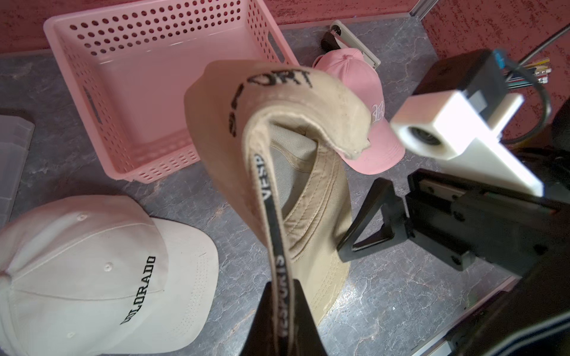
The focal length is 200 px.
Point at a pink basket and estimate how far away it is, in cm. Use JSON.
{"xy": [154, 31], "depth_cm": 37.0}
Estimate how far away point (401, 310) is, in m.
0.400
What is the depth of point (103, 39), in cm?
33.9
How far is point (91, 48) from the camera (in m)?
0.342
